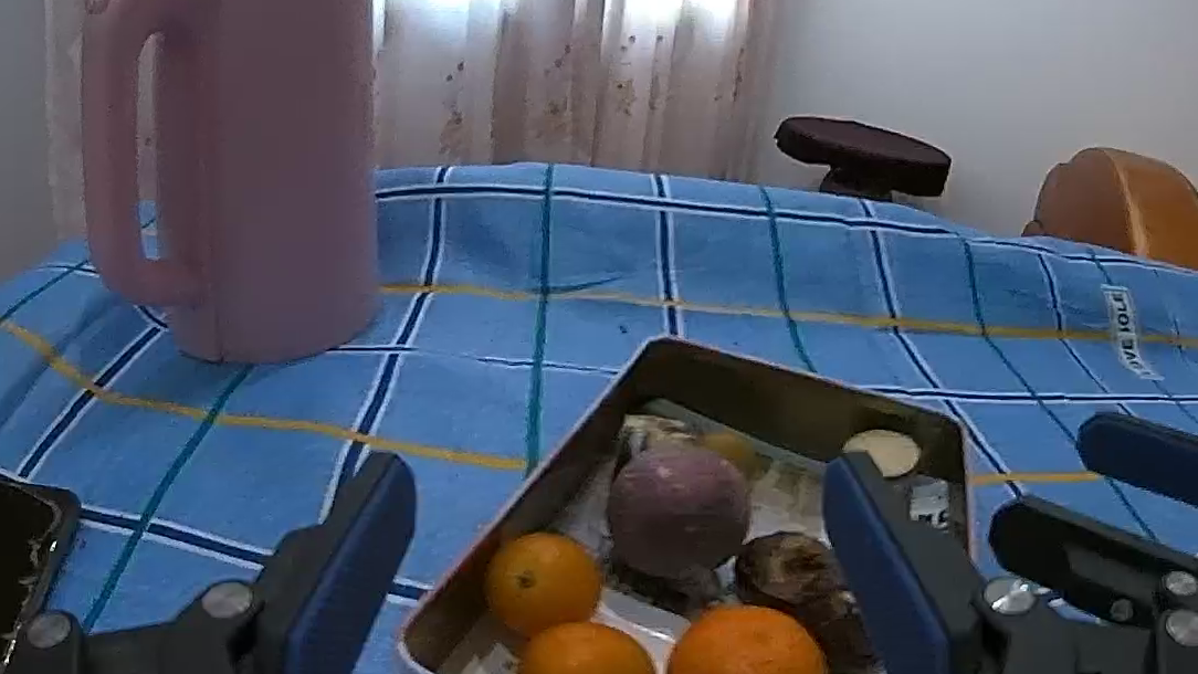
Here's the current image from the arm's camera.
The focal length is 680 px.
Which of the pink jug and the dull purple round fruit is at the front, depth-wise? The dull purple round fruit
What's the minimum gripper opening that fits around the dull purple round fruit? 4.8 cm
